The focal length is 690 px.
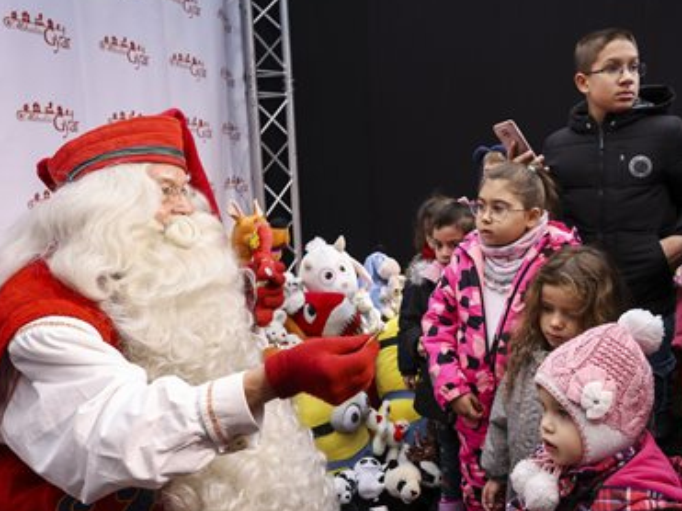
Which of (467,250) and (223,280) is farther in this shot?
(467,250)

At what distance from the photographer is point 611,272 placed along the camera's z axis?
83.2 inches

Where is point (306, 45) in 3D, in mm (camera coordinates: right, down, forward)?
(-290, -1834, 6139)

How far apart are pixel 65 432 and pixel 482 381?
1.42m

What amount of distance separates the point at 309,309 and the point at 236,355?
1.86 m

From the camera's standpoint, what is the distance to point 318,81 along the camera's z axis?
20.2ft

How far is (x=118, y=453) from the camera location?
134 centimetres

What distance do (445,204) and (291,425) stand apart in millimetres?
1522

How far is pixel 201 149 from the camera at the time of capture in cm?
497

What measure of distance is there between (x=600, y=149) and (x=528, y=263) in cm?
73

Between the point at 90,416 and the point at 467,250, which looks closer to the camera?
the point at 90,416

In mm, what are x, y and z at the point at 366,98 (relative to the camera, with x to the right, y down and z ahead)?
(234, -1363, 6038)

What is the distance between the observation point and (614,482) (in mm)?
1562

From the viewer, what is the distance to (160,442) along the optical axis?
135 cm

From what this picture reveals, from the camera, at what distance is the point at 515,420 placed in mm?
2124

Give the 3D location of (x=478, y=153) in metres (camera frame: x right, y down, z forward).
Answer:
(0.70, -0.51, 3.43)

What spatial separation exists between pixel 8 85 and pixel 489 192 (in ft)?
7.33

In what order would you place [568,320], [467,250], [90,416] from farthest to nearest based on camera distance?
[467,250]
[568,320]
[90,416]

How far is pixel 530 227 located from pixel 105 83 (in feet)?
8.46

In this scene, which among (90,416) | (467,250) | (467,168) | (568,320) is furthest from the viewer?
(467,168)

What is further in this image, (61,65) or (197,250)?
(61,65)

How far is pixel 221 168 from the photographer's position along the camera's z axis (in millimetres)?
5260

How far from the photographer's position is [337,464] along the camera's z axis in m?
3.44
